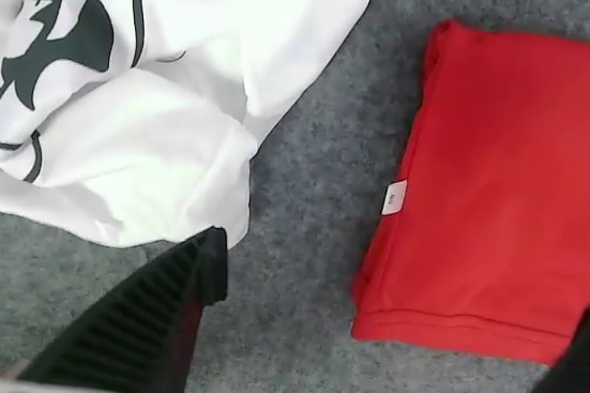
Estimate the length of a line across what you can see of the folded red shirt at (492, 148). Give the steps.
Real size ~ 16.8 cm
Edges: (465, 352), (508, 32)
Apparent size = sqrt((508 - 465)**2 + (352 - 32)**2) = 323 px
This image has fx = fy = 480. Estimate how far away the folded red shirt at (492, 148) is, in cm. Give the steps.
Depth = focal length * real size / apparent size = 480 * 16.8 / 323 = 25.0 cm
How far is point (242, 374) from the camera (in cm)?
27.9
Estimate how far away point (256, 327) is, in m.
0.272
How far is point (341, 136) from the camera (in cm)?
25.1
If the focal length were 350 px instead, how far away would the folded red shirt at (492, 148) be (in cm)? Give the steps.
Depth = focal length * real size / apparent size = 350 * 16.8 / 323 = 18.2 cm
